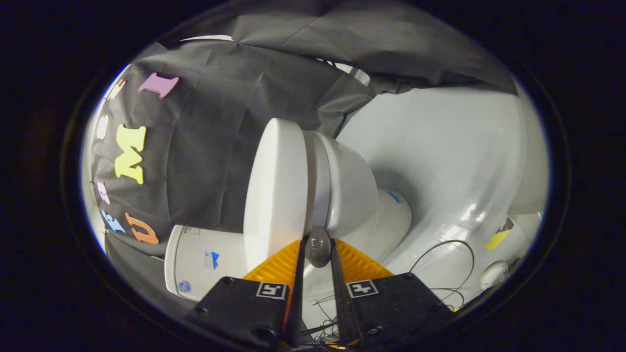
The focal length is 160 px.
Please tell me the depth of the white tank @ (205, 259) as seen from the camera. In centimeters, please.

34.5cm.

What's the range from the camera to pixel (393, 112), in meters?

0.616m.

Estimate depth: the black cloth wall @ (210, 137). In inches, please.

29.2in.

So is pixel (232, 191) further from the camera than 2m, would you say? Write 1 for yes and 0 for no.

0

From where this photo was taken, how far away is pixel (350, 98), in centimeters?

81.9cm.

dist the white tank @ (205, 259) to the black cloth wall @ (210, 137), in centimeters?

75.4cm.

